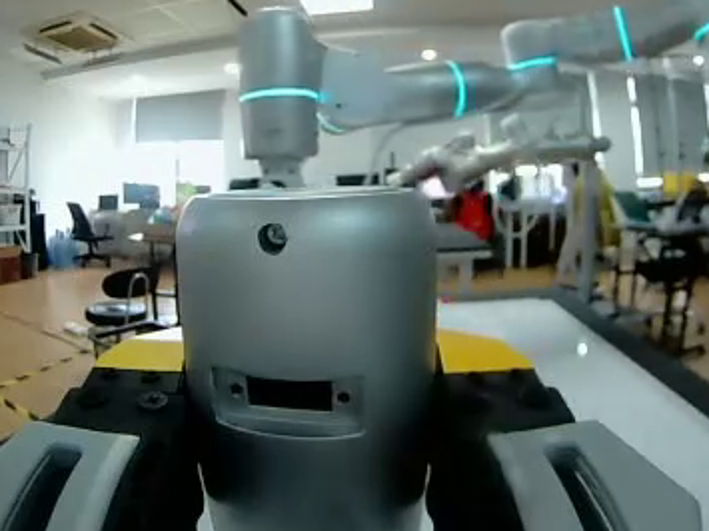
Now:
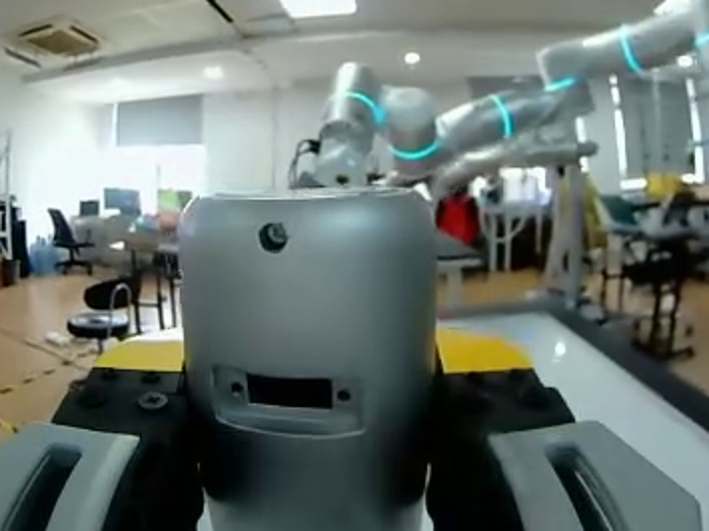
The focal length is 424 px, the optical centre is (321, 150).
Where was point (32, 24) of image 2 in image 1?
[52, 21]
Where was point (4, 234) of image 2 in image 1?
[24, 227]
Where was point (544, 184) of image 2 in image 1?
[560, 182]
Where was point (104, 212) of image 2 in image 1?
[123, 206]
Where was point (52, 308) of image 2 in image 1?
[70, 299]
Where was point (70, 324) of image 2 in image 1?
[88, 312]
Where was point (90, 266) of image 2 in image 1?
[109, 259]
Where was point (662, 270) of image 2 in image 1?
[674, 268]
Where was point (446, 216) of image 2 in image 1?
[462, 211]
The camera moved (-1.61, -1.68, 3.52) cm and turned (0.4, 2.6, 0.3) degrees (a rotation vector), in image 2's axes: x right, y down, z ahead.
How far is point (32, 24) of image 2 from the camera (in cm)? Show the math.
In image 1: (52, 21)
Lens distortion: too large to triangulate
Depth by eye ≈ 322.8 cm
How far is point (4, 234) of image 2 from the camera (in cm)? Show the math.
In image 1: (24, 227)
Lens distortion: too large to triangulate
Depth by eye ≈ 371.9 cm
